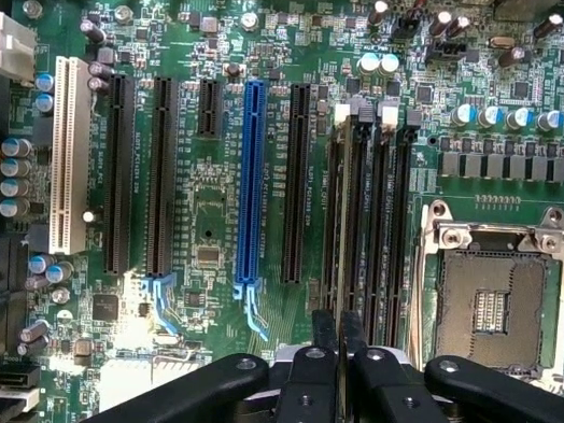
### How far is point (372, 83) from where the picture was taken?
About 19.3 cm.

### Any idea how far point (411, 235) is from point (242, 256)?
Roughly 7.9 cm in a straight line.

### Tell me the distance between the camera and point (391, 308).
Somewhere near 19.7 cm.

